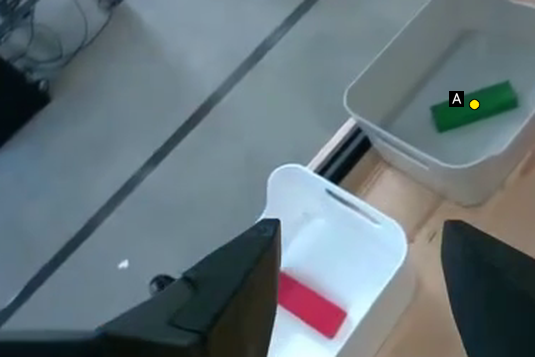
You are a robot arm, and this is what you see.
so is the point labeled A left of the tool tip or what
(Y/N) N
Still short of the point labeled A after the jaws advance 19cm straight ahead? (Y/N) Y
